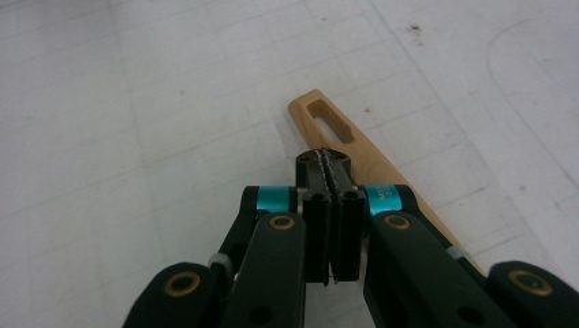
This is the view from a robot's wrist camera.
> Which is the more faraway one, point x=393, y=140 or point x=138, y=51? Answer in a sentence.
Point x=138, y=51 is farther.
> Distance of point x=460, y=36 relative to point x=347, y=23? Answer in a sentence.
The distance is about 2.1 in.
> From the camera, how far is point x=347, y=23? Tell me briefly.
About 5.7 in.
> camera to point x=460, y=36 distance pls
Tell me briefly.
Depth: 5.4 in.
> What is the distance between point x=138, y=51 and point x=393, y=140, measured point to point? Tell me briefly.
About 5.0 in apart.
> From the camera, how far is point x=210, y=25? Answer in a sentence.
I'd estimate 5.9 in.
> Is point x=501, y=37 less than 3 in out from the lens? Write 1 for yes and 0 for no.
0
